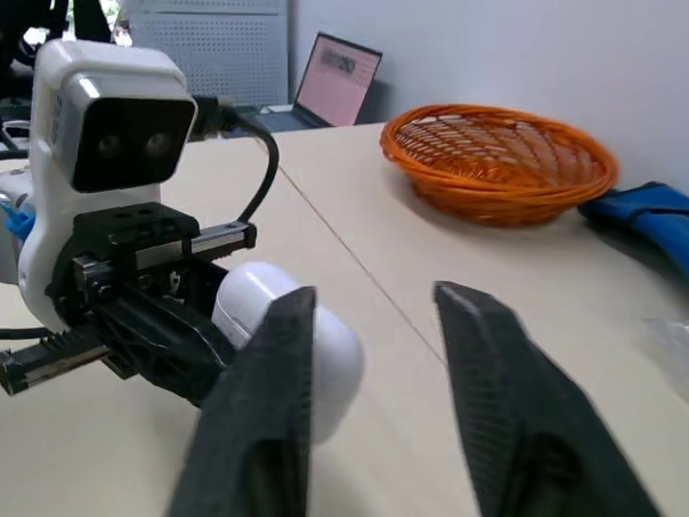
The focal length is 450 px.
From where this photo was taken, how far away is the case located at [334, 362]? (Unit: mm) around 109 millimeters
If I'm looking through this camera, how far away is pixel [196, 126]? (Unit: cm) around 17.9 centimeters
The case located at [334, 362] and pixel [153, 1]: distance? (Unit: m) around 1.431 meters
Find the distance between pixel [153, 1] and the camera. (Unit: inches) around 47.8 inches
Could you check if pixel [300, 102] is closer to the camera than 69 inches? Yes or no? yes
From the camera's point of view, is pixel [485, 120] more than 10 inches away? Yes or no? yes
